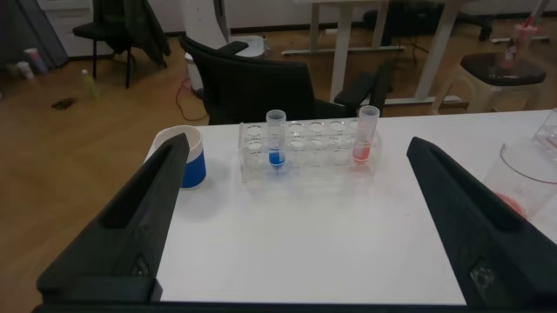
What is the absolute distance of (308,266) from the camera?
380 millimetres

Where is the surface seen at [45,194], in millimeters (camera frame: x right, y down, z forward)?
(-1187, 202, 1448)

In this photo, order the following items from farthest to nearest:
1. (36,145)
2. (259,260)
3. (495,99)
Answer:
1. (36,145)
2. (495,99)
3. (259,260)

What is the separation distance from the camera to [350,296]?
1.149 ft

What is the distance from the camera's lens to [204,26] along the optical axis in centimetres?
187.0

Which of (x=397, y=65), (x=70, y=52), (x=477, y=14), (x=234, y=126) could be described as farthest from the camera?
(x=477, y=14)

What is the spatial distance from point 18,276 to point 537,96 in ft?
7.824

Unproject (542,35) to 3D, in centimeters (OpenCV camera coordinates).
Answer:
(266.9, -119.6, 276.9)

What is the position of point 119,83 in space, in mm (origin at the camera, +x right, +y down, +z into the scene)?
(-1278, -597, 2320)

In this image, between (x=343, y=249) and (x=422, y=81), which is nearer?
(x=343, y=249)

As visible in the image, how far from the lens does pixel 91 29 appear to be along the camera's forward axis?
2158 millimetres

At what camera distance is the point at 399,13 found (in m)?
2.776

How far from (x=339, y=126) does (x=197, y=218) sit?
0.287m

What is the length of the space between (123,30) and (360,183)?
93.87 inches

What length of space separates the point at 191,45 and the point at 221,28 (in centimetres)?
125.7

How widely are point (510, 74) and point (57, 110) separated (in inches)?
109.67

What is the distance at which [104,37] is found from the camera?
2.102m

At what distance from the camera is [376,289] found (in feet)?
1.166

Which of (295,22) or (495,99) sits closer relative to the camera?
(495,99)

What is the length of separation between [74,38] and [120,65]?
53.4 centimetres

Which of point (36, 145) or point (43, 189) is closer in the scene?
point (43, 189)

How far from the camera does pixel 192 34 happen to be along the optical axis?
6.270ft

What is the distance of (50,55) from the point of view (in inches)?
99.79
